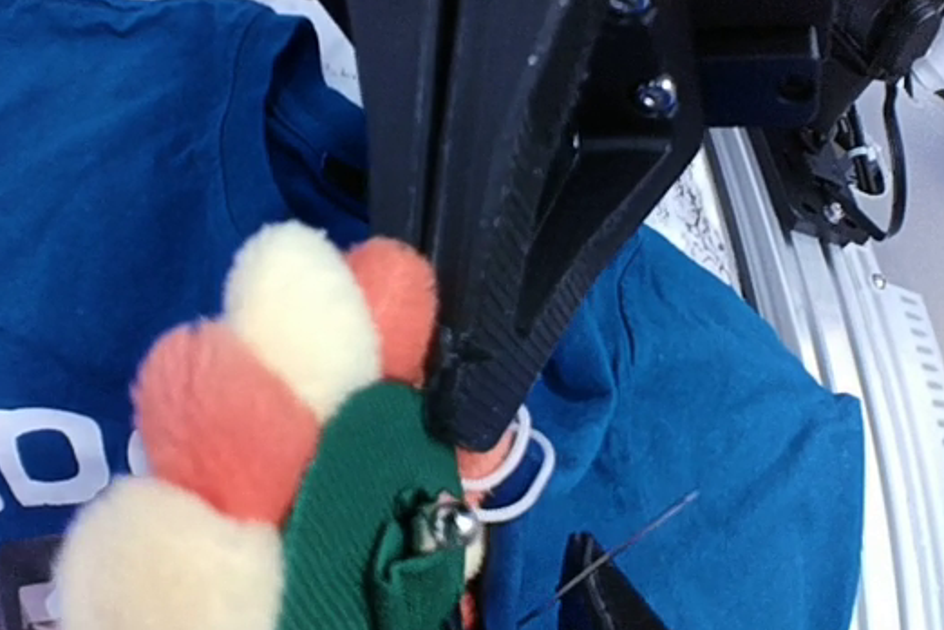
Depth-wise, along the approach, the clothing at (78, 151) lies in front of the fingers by 0.111 m.
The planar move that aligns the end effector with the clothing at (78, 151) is 0.119 m to the left and 0.041 m up.
